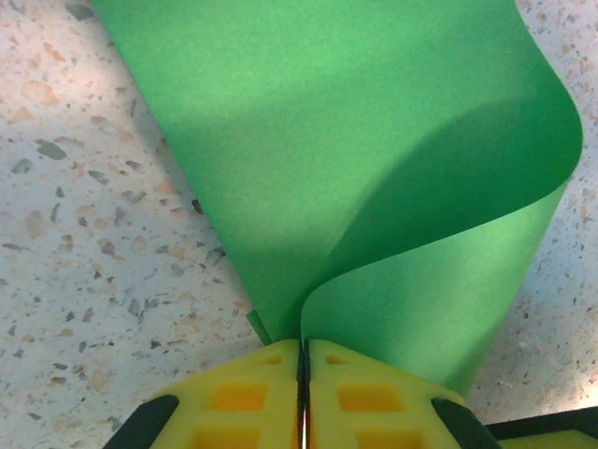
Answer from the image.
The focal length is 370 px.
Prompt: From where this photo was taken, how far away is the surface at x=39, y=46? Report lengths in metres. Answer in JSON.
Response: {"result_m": 0.067}

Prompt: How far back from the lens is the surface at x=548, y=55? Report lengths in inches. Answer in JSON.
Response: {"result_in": 4.1}

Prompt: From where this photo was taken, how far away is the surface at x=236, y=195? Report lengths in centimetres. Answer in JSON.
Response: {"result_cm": 8.0}

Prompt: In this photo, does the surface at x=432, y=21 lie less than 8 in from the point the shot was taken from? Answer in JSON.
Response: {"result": true}

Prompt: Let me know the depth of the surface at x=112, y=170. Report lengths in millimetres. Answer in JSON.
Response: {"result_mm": 74}

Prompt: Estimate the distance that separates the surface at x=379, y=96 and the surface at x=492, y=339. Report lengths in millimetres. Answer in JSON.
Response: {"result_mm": 82}

